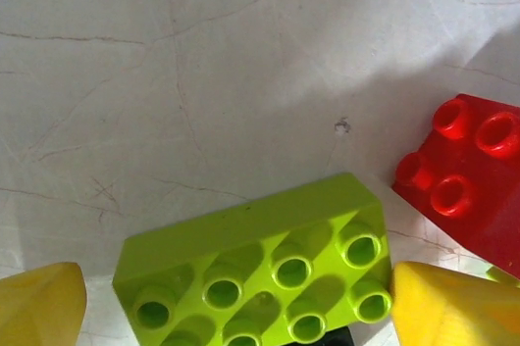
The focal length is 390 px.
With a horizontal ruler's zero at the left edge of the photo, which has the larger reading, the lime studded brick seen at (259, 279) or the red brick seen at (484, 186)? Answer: the red brick
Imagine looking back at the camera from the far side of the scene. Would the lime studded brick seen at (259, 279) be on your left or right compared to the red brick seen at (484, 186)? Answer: right
